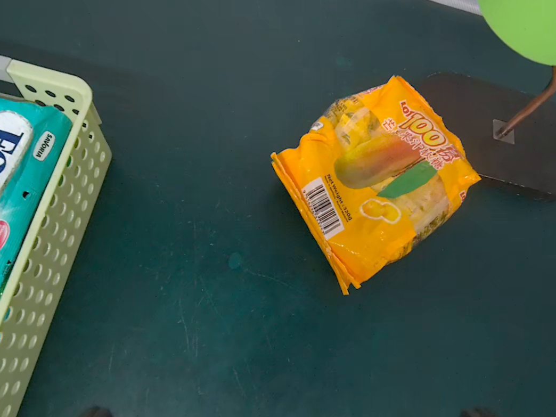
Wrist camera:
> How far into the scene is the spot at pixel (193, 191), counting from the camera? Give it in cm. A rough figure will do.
35
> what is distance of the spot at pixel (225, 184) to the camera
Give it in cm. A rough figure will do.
36
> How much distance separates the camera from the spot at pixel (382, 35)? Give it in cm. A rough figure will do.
47
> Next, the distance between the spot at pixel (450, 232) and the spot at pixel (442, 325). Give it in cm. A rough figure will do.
9
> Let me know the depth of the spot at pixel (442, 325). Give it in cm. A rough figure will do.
34
